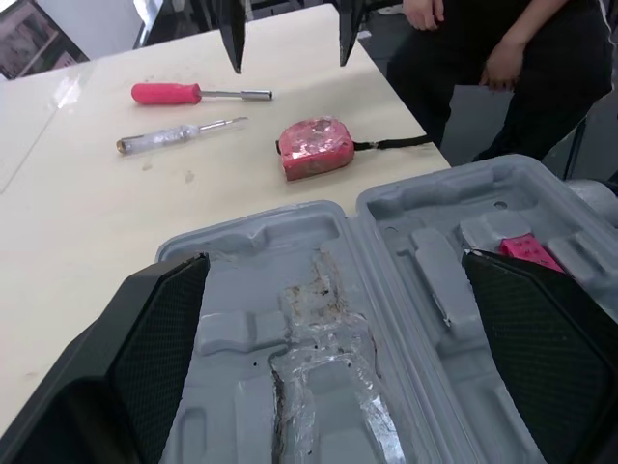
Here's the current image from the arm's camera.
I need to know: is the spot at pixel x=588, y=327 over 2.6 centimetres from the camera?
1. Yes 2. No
1
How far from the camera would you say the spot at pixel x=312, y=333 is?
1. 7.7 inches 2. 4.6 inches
1
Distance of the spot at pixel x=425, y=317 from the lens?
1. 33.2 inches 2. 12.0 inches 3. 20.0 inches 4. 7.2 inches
4
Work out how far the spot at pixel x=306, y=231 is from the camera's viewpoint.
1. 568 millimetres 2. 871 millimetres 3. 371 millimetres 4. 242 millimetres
4
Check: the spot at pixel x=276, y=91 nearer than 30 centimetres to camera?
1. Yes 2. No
2
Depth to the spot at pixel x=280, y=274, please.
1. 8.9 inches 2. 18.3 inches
1
